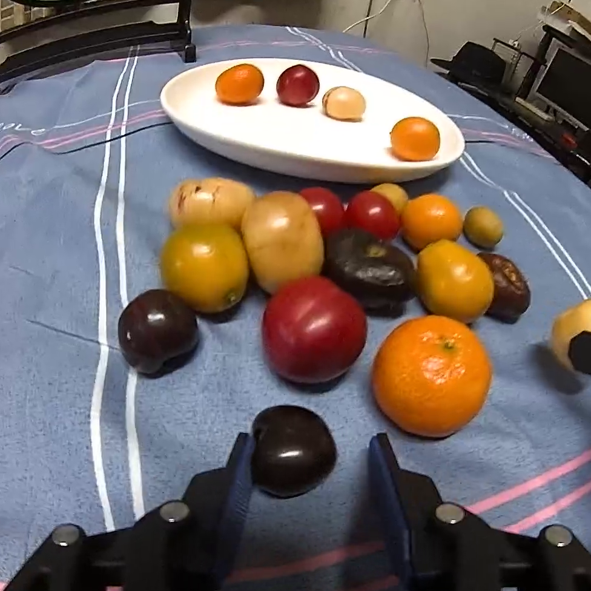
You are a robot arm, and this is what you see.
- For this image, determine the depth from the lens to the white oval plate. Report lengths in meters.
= 0.253
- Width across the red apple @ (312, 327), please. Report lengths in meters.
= 0.037
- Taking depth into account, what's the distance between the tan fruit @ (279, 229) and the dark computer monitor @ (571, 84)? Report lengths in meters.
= 1.648
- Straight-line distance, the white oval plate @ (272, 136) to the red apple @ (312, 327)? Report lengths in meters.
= 0.204
